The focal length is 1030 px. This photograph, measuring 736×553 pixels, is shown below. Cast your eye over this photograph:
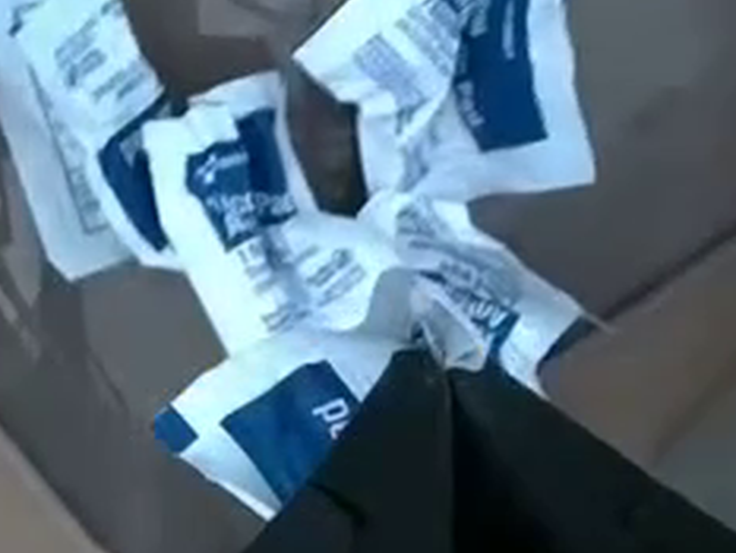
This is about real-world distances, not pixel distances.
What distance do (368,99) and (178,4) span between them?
34 mm

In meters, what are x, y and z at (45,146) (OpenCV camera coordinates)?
(-0.050, -0.020, 0.155)

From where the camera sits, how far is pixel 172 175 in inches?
6.16

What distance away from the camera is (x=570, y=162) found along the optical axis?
0.544 feet

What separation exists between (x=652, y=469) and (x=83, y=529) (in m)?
0.113

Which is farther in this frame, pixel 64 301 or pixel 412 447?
pixel 64 301

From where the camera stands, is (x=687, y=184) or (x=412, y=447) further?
(x=687, y=184)

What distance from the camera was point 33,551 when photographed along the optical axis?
0.610ft

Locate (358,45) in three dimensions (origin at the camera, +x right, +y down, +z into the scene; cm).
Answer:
(-0.2, -3.7, 16.3)

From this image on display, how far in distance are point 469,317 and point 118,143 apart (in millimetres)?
64

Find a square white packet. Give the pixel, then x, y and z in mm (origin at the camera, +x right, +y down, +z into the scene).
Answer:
(412,301), at (7, 4, 170)

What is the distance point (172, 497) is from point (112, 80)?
78mm

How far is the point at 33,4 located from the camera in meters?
0.145

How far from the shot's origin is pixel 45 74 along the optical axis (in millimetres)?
147

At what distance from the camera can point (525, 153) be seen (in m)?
0.167

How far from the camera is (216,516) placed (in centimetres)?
19.2

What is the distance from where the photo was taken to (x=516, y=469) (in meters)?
0.079

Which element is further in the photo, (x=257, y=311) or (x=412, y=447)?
(x=257, y=311)
